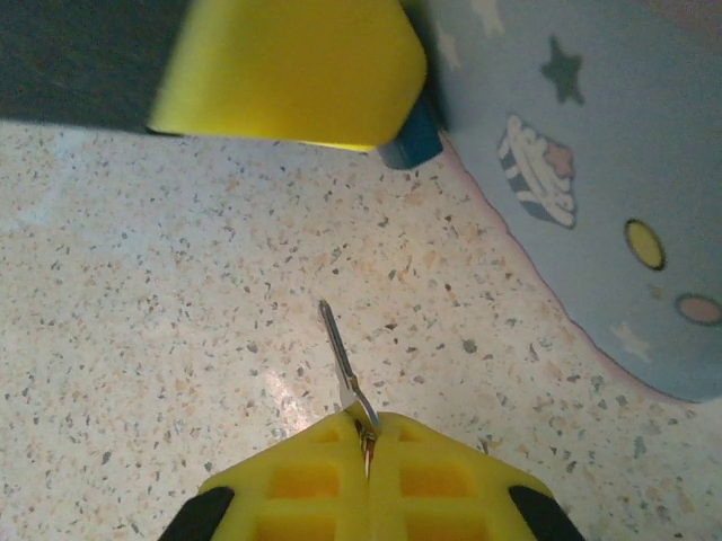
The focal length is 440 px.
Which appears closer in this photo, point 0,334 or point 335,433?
point 335,433

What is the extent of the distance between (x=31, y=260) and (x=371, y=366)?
0.632ft

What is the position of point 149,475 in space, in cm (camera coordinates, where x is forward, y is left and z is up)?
(14.8, 7.2, -6.8)

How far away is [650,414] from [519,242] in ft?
0.158

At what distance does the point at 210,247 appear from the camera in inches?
6.52

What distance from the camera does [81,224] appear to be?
20.6 cm

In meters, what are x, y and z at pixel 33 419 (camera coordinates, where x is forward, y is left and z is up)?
(0.182, 0.137, -0.060)

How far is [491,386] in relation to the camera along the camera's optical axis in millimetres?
110

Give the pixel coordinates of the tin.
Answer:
(587, 192)

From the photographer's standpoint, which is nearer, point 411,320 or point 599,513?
point 599,513

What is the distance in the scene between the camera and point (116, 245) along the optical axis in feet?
0.625

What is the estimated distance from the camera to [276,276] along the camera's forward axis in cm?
14.8

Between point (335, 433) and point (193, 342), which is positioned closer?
point (335, 433)

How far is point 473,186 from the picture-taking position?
0.127m

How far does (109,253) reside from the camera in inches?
7.52

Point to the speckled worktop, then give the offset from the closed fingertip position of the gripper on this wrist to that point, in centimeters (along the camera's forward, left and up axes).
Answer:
(137, 293), offset (8.3, 9.2, 2.7)

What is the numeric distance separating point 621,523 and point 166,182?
19.2 centimetres

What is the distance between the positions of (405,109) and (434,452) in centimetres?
5.6

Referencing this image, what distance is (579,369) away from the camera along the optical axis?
0.103 meters

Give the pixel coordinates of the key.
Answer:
(340, 358)
